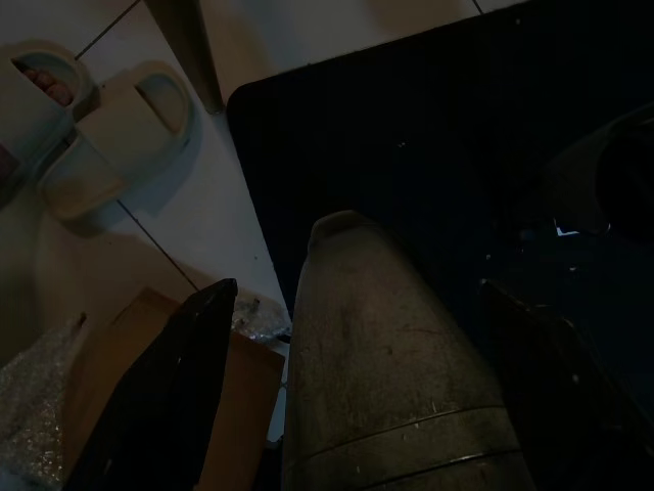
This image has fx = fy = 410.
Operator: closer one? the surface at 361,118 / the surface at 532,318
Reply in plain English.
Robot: The surface at 532,318.
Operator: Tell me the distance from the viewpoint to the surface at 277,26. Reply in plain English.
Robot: The depth is 59.3 cm.
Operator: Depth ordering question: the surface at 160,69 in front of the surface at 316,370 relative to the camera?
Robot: No.
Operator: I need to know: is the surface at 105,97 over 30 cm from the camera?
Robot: Yes.
